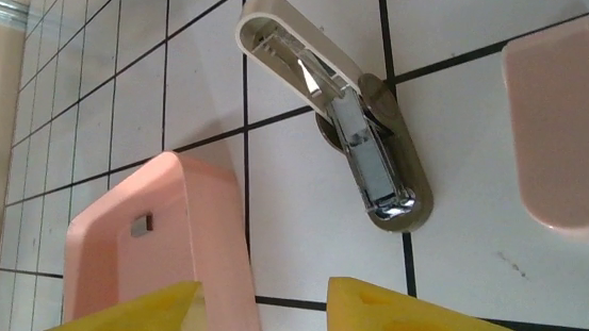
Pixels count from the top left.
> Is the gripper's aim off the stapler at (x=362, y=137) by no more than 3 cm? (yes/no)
No
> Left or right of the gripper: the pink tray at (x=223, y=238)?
Left
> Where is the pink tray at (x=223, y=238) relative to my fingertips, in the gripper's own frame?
2.0 cm left, 7.5 cm down and 11.4 cm forward
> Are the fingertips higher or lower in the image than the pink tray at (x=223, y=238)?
Lower
